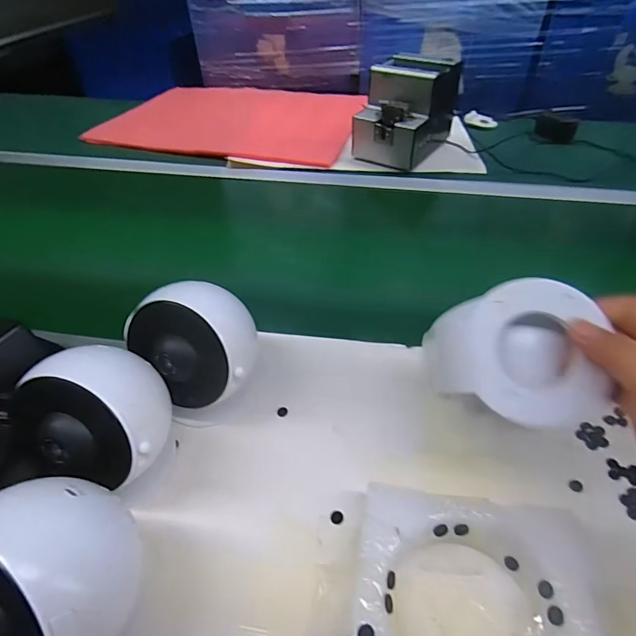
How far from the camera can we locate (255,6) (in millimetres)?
977

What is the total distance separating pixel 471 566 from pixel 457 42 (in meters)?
1.09

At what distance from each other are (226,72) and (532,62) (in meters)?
0.75

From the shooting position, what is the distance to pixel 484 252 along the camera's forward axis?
3.988ft

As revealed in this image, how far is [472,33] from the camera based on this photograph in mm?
965

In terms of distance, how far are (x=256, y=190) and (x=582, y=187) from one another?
0.86 metres

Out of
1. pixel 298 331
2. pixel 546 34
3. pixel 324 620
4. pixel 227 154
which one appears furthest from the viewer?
pixel 298 331

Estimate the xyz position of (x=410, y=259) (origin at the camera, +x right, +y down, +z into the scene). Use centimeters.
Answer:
(27.6, -17.3, 123.8)

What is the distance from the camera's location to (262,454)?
1.222 ft

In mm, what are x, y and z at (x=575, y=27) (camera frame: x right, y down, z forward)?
(579, -652, 935)

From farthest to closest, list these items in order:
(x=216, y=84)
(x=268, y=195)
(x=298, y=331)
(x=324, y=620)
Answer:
1. (x=298, y=331)
2. (x=268, y=195)
3. (x=216, y=84)
4. (x=324, y=620)

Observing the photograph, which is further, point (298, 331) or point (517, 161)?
point (298, 331)

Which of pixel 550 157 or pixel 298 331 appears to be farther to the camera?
pixel 298 331

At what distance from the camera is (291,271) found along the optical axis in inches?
54.67

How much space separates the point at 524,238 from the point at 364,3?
2.373 ft

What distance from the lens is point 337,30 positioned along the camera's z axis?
98.9cm

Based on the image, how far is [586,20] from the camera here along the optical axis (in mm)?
927

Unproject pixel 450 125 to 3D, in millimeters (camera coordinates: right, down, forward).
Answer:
(271, -394, 852)

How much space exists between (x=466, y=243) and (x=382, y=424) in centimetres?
95.9

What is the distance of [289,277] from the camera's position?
140.6 cm

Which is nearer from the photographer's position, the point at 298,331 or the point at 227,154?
the point at 227,154

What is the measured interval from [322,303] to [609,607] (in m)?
1.17

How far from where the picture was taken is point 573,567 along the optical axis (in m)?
0.27
